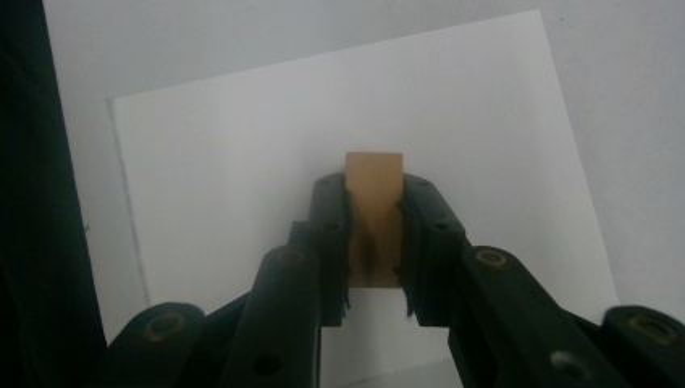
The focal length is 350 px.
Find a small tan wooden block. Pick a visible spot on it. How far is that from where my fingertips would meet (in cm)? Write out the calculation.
Where the fingertips would meet: pixel (369, 214), depth ≈ 11.2 cm
Small tan wooden block: pixel (374, 181), depth ≈ 9.0 cm
Ahead = object depth - fingertip depth = 9.0 - 11.2 = -2.2 cm
Right of the fingertips ≈ -0.1 cm
Down from the fingertips ≈ -1.0 cm
Straight-line distance = sqrt(ahead^2 + right^2 + down^2) = sqrt((-2.2)^2 + (-0.1)^2 + (-1.0)^2) = 2.4 cm
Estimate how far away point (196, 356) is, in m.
0.055
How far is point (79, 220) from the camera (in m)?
0.111
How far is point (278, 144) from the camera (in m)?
0.115
